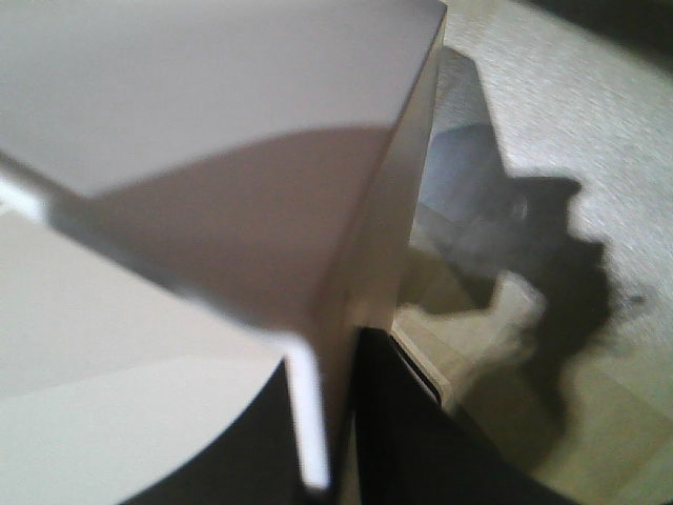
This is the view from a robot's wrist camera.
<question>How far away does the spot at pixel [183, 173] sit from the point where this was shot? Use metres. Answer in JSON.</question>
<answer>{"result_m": 0.089}</answer>
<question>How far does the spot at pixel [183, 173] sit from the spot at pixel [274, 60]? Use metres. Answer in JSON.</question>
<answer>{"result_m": 0.040}</answer>
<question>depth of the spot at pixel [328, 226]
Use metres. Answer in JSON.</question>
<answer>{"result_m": 0.086}</answer>
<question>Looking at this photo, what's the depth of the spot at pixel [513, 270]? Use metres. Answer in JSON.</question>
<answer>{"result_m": 0.684}</answer>
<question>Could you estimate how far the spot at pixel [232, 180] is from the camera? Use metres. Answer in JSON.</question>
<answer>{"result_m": 0.091}</answer>
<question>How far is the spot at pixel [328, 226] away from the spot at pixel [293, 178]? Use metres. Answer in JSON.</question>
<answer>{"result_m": 0.014}</answer>
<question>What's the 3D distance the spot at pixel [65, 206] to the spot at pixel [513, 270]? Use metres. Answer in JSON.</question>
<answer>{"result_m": 0.661}</answer>
